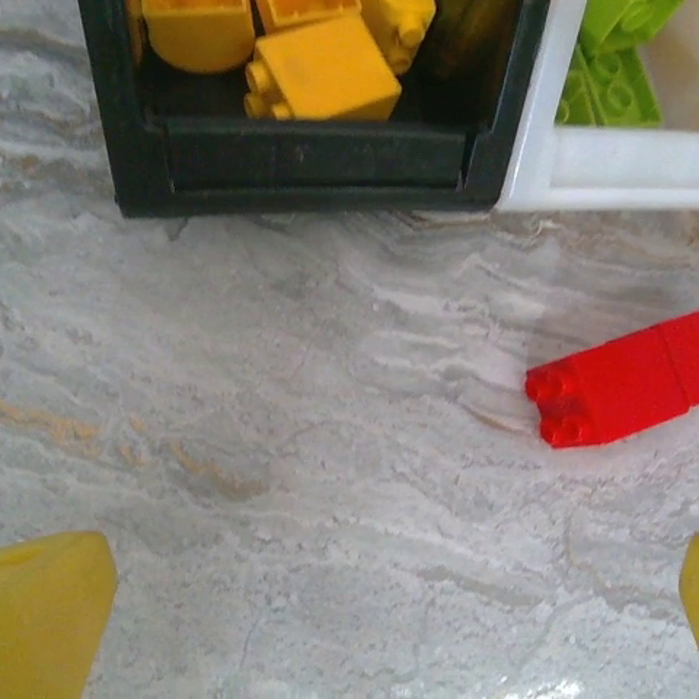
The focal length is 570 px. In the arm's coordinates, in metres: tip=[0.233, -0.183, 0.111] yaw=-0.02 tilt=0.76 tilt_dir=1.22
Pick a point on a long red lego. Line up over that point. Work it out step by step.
Long red lego: pixel (645, 376)
Going straight down, the gripper lands at: (307, 534)
Error right in the picture ≈ 0.109 m
Error up in the picture ≈ 0.052 m
Picture right, in the arm's axes = (cos(yaw), sin(yaw)) = (cos(-0.02), sin(-0.02)) = (1.000, -0.020)
Picture up, in the arm's axes = (-sin(yaw), cos(yaw)) = (0.020, 1.000)
Move = error right × picture right + error up × picture up = 0.109 × (1.000, -0.020) + 0.052 × (0.020, 1.000) = (0.110, 0.050) m
New position = tip + move = (0.233, -0.183) + (0.110, 0.050) = (0.343, -0.133) m
Distance to move = √(0.110² + 0.050²) = 0.121 m
Lined up before moving (within 0.02 m)? 0.121 ≥ 0.02, so no
